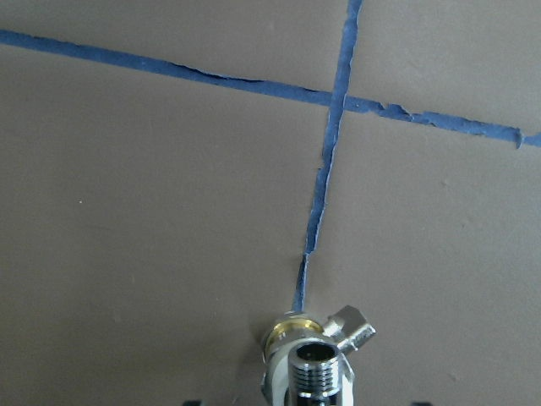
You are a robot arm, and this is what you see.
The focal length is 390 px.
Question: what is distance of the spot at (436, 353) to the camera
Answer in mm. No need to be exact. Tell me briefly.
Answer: 256 millimeters from the camera.

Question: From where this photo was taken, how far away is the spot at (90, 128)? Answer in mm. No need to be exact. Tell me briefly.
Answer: About 264 millimeters.

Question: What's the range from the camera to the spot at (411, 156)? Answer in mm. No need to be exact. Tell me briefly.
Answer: It's about 264 millimeters away.

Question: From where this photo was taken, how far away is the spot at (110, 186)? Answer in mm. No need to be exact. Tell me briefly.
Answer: The camera is 262 millimeters from the spot at (110, 186).

